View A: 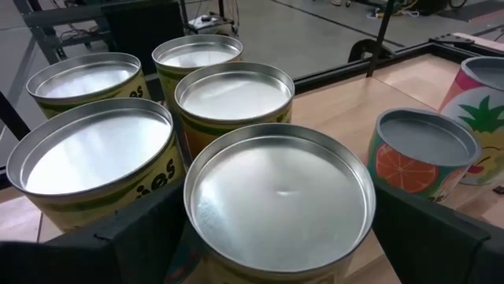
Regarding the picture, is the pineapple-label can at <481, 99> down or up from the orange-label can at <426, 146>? up
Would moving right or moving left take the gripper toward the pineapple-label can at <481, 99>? right
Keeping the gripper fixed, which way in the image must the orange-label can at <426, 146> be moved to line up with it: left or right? left
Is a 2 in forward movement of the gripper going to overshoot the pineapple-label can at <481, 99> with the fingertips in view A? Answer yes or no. No
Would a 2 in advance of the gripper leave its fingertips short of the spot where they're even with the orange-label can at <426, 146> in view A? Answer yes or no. Yes
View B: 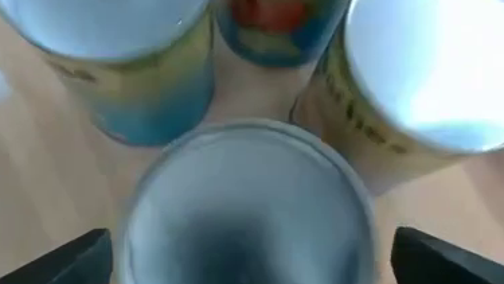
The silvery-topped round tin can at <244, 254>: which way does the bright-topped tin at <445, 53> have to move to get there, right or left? left
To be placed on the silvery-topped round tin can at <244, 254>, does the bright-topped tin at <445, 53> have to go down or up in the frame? down
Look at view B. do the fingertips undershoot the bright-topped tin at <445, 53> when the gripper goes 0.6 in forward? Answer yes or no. Yes
